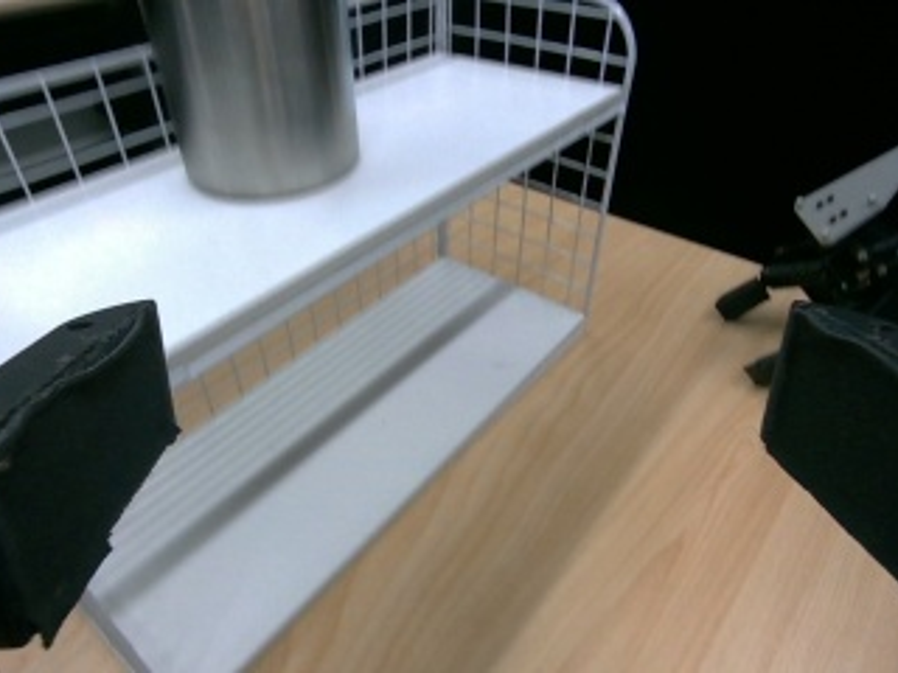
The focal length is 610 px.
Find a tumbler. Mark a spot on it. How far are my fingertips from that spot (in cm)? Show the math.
Where the fingertips would meet: at (479, 371), depth ≈ 11.2 cm
Tumbler: at (251, 88), depth ≈ 24.5 cm
Forward = object depth − fingertip depth = 24.5 − 11.2 = 13.3 cm
Right of the fingertips ≈ -7.9 cm
Down from the fingertips ≈ -10.7 cm
Distance = √(forward² + right² + down²) = √(13.3² + (-7.9)² + (-10.7)²) = 18.8 cm
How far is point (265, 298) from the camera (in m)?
0.22
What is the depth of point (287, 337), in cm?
52.2
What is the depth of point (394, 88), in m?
0.39
